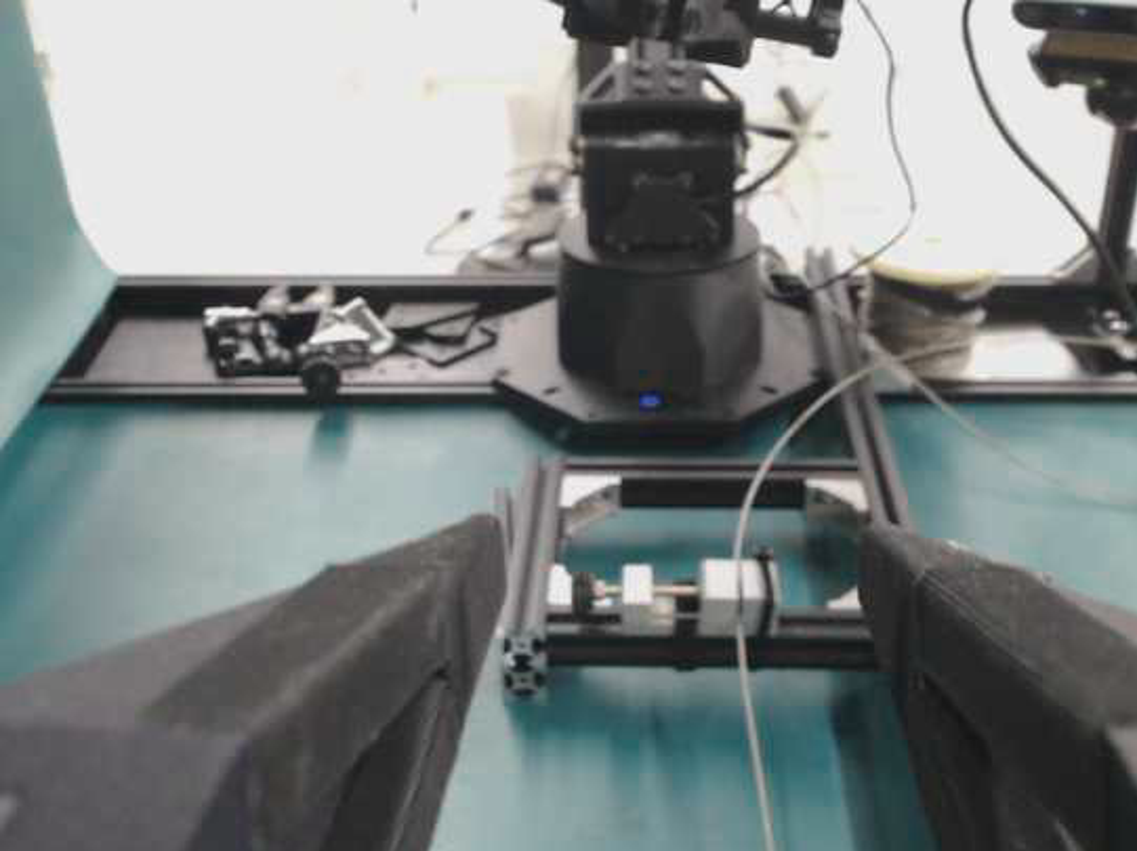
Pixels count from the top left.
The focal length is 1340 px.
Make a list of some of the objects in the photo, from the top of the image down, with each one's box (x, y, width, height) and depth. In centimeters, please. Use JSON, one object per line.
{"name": "rope spool", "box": [866, 263, 132, 115], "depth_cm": 86.1}
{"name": "silver metal bracket", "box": [559, 473, 63, 67], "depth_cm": 66.4}
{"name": "silver metal bracket", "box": [805, 477, 65, 48], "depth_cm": 67.2}

